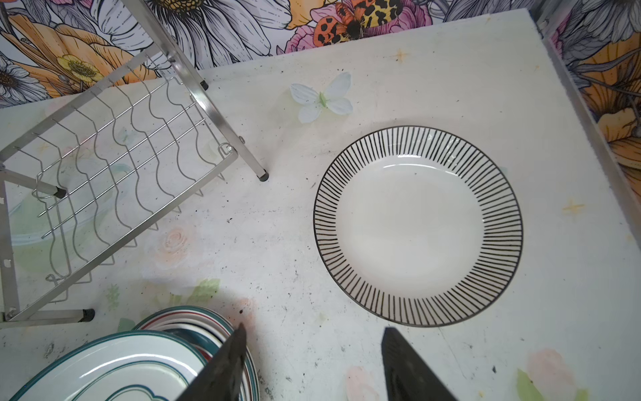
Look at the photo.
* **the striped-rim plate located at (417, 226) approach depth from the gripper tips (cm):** 16.3
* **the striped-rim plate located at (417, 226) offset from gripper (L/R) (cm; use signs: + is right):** 12.3
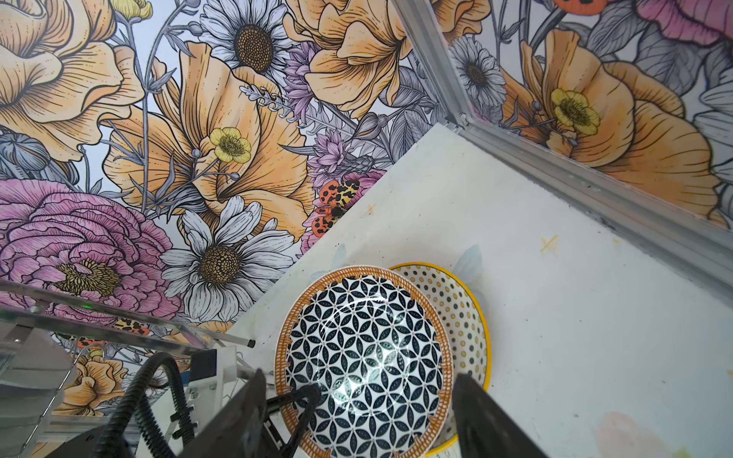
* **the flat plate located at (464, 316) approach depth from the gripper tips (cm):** 16.7
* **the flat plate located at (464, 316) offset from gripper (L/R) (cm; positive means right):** 12.5
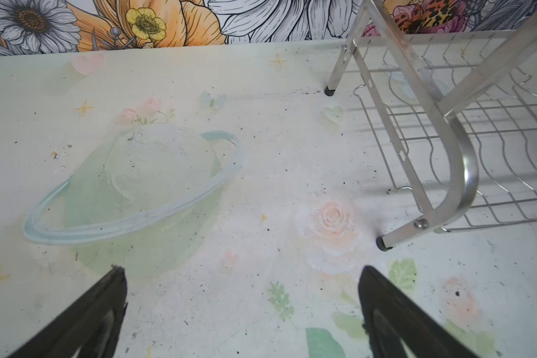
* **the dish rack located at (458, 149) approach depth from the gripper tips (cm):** 9.7
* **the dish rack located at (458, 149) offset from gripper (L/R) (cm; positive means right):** 16.6
